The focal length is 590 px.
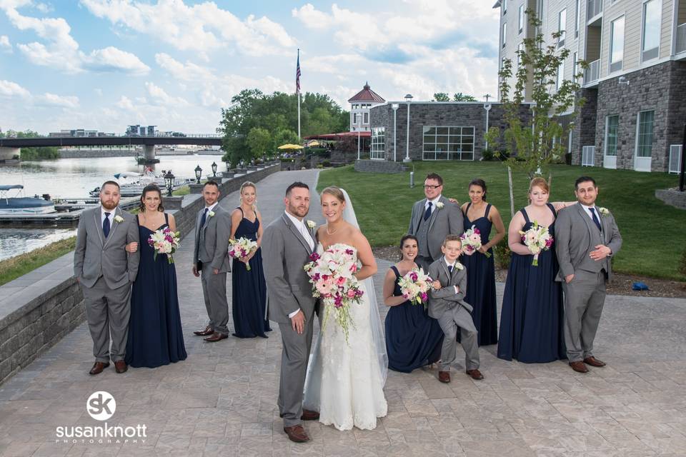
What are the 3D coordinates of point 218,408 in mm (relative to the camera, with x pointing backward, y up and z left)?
(-5805, -1776, 1228)

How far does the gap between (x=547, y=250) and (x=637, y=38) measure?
23089 millimetres

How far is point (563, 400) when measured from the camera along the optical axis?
19.8ft

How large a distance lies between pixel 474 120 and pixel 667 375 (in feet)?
121

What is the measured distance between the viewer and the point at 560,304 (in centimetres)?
721

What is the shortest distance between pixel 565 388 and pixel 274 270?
3.52 metres

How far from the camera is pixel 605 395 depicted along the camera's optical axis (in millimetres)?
6152

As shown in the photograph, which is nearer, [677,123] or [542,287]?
[542,287]

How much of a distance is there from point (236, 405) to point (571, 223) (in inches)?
167

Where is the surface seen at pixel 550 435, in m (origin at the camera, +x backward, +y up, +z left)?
(-5.24, -1.84, -1.84)

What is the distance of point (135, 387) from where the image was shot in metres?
6.38

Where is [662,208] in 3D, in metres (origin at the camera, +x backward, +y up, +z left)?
(-18.42, 0.61, -9.99)

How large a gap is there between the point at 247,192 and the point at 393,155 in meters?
35.3

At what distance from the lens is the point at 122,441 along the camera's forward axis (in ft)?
16.8

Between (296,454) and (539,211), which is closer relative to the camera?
(296,454)

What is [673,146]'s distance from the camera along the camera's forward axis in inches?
917

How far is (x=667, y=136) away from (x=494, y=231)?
12.3 meters

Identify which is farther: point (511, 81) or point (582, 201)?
point (511, 81)

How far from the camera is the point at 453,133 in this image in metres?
42.4

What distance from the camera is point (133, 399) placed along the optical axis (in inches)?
238

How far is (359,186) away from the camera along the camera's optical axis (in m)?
33.4

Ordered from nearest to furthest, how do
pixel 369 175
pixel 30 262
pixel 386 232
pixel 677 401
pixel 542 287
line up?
pixel 677 401 < pixel 542 287 < pixel 30 262 < pixel 386 232 < pixel 369 175

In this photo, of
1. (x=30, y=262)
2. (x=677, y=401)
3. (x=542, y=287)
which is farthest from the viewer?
(x=30, y=262)
